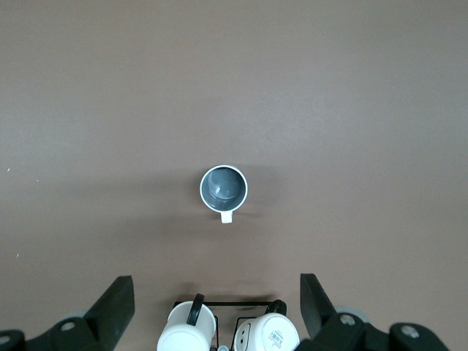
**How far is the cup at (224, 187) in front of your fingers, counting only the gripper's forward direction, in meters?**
To be level with the cup at (224, 187), the gripper must still advance 0.414 meters.

